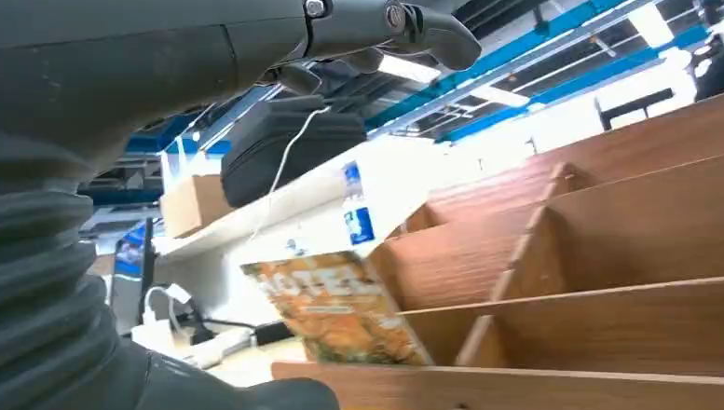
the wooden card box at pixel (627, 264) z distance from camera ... 17 centimeters
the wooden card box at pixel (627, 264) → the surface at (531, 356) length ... 7 centimeters
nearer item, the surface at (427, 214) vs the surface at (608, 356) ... The surface at (608, 356)
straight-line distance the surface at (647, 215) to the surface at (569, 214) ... 3 centimeters
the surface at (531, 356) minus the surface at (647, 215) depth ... -3 centimeters
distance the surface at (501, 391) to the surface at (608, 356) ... 4 centimeters
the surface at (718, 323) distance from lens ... 10 centimeters
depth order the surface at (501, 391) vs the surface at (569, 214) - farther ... The surface at (569, 214)
